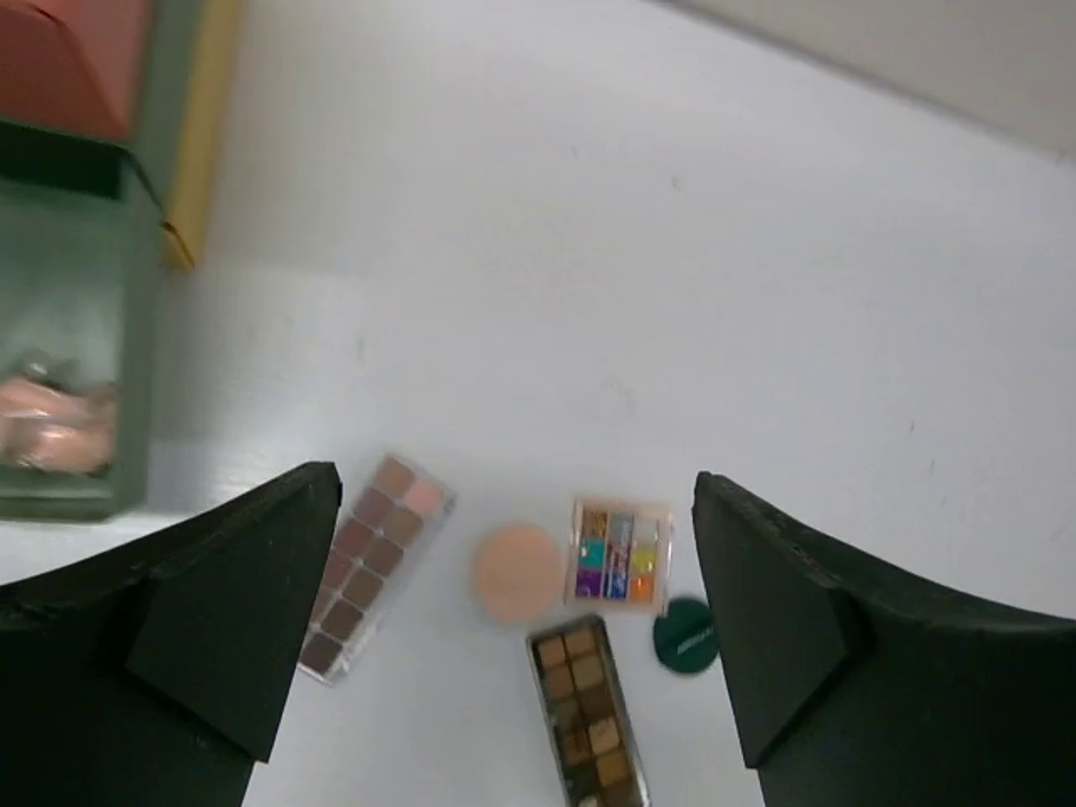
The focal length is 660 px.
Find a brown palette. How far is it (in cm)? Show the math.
Position in the image: (589, 723)
Endpoints: (548, 729), (624, 709)
Size in the image = √((624 - 548)² + (729 - 709)²) = 79 px
Actual size ≈ 5.2 cm
Depth = focal length × actual size / size in the image = 660 × 5.2 / 79 = 43.4 cm
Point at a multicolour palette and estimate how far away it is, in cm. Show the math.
Position in the image: (622, 538)
Endpoints: (615, 605), (626, 501)
Size in the image = √((626 - 615)² + (605 - 501)²) = 105 px
Actual size ≈ 6.8 cm
Depth = focal length × actual size / size in the image = 660 × 6.8 / 105 = 42.7 cm
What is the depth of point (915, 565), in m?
0.518
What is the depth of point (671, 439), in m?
0.464
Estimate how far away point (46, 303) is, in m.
0.294
